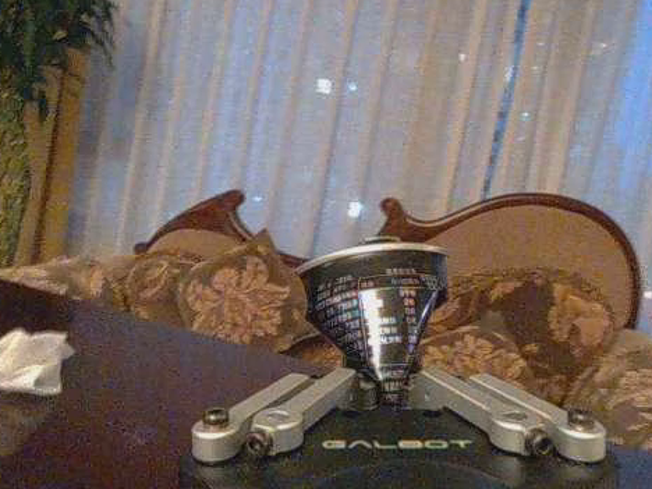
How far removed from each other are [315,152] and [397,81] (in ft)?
1.623

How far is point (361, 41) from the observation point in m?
2.443

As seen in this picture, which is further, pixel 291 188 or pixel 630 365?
pixel 291 188

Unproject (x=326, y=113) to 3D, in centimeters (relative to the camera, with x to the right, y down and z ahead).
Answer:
(0.6, -60.9, 252.3)

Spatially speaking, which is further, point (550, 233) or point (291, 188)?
point (291, 188)

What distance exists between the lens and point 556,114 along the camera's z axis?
2.266 m

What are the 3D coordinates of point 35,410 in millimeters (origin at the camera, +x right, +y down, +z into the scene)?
(-205, 117, 394)

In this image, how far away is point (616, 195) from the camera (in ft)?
7.270

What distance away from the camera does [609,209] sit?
221.9cm

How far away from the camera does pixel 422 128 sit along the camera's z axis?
2.405m

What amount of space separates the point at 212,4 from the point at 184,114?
0.541 metres

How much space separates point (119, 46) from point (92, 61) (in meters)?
0.167

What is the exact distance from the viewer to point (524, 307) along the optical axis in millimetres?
1456

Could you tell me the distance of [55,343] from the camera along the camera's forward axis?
44.4 centimetres

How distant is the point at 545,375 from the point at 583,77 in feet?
4.727

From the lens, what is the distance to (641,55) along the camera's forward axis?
2170mm

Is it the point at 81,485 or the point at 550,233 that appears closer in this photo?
the point at 81,485

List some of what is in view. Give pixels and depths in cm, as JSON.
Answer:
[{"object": "dark tabletop", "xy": [80, 454], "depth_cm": 34.8}]
